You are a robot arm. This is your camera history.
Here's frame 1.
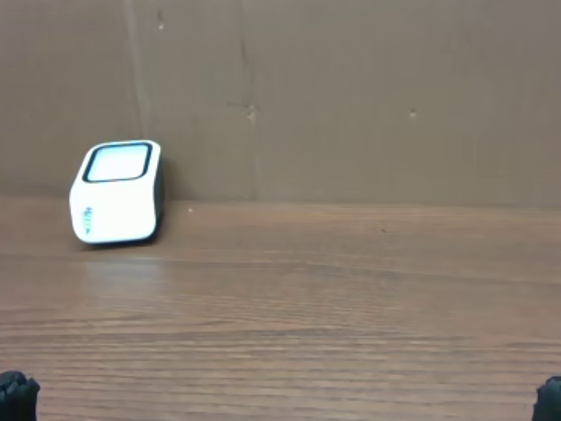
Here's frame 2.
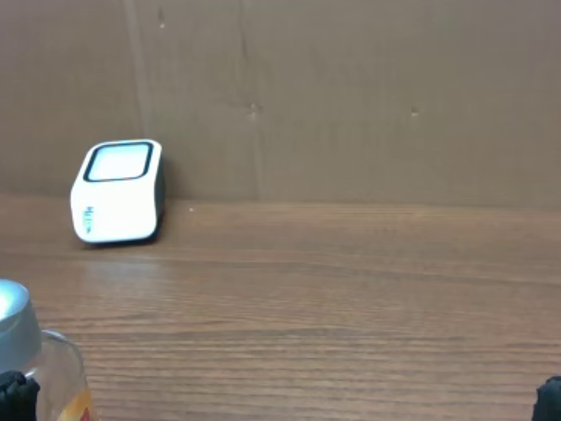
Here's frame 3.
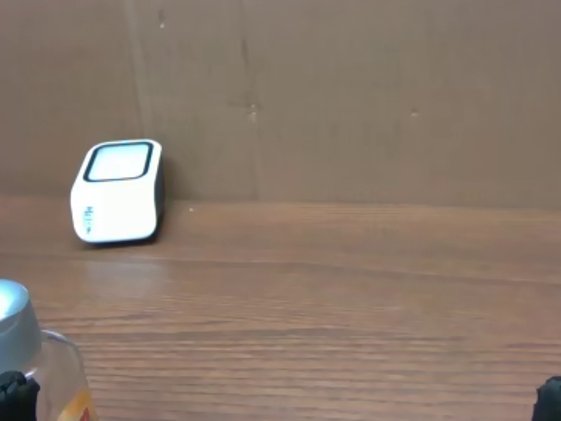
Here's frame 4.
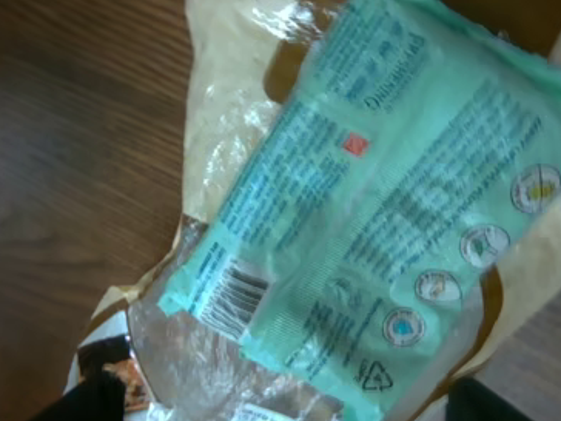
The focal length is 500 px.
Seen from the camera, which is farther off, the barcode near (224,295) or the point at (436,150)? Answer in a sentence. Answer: The barcode near (224,295) is further.
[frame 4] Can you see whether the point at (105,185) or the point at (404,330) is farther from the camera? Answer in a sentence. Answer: The point at (105,185) is more distant.
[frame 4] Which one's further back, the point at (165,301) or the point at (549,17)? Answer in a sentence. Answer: The point at (165,301) sits farther back.
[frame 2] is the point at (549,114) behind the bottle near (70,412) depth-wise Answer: Yep.
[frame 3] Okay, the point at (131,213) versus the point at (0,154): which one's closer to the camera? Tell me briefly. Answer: The point at (131,213), it seems.
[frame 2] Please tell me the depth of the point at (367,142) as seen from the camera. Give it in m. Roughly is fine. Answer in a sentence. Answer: I'd estimate 0.60 m.
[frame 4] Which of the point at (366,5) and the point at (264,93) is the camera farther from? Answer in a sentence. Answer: The point at (264,93) lies farther out.
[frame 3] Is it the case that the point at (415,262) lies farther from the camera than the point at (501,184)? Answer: Nope.
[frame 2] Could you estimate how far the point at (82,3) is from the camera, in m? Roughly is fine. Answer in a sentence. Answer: It's roughly 0.61 m from the lens.
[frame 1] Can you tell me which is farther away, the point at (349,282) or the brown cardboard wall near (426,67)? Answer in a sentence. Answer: The brown cardboard wall near (426,67) sits farther back.
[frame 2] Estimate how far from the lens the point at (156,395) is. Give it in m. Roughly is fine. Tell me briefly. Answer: Depth: 0.35 m.
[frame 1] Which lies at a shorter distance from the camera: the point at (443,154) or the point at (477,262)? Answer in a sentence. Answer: The point at (477,262) is in front.
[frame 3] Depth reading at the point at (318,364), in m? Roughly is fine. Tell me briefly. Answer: Maybe 0.37 m.
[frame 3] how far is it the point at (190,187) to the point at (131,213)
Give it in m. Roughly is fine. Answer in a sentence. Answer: The distance is about 0.14 m.
